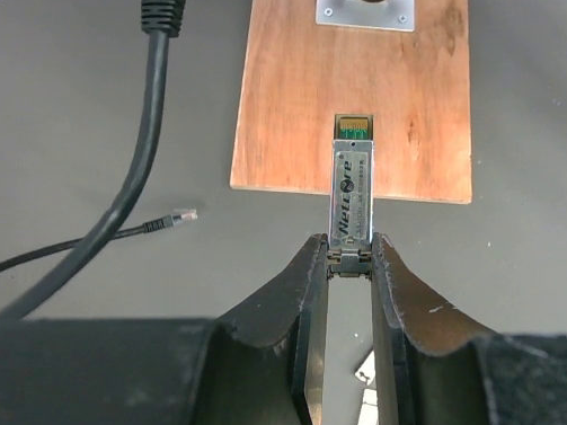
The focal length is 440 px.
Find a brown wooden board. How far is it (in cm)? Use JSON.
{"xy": [317, 97], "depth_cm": 42.2}
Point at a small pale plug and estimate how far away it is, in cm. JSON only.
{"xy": [184, 217], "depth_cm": 39.1}
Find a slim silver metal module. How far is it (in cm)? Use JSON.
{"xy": [352, 187], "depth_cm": 14.1}
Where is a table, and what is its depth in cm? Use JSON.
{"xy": [565, 142], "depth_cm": 44.5}
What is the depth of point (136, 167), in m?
0.140
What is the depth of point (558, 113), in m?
0.452
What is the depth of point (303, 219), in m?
0.403
